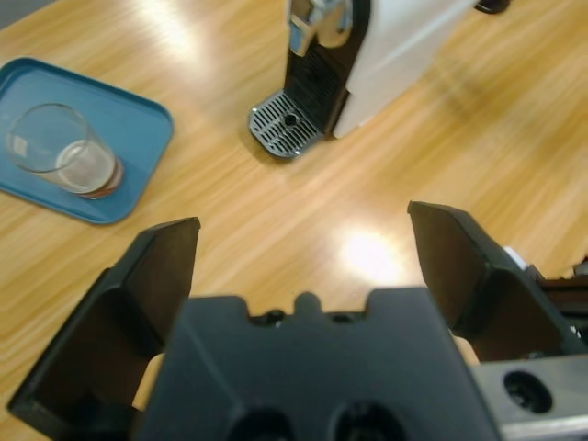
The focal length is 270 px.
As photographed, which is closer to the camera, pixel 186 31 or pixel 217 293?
pixel 217 293

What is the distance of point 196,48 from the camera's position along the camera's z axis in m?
0.384

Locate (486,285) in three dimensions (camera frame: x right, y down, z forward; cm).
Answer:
(5.1, 1.3, 7.4)

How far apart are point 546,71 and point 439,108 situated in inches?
9.99

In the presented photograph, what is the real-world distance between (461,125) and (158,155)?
442mm

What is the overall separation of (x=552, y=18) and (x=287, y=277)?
0.735 metres

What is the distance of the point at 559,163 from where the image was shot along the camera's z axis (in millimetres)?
437

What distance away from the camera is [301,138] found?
357mm

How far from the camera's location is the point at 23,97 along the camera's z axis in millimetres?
333

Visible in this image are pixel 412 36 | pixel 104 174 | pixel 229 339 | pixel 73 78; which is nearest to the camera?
pixel 229 339

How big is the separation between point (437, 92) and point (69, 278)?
1.856ft

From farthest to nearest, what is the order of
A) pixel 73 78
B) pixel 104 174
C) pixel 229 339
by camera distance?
pixel 73 78, pixel 104 174, pixel 229 339

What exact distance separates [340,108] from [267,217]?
15.6 cm

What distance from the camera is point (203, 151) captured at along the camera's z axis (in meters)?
0.357

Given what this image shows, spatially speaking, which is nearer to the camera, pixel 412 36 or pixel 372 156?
pixel 412 36

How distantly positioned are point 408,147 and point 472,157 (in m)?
0.104

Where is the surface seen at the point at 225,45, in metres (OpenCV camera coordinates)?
(-0.108, -0.278, 0.392)

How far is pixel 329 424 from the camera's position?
39 millimetres

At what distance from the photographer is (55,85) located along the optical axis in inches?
13.50

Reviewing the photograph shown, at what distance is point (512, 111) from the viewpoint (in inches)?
17.50

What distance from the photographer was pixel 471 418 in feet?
0.126

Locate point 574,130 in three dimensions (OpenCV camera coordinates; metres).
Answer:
(0.475, -0.187, 0.457)

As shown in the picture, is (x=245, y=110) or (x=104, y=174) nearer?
(x=104, y=174)
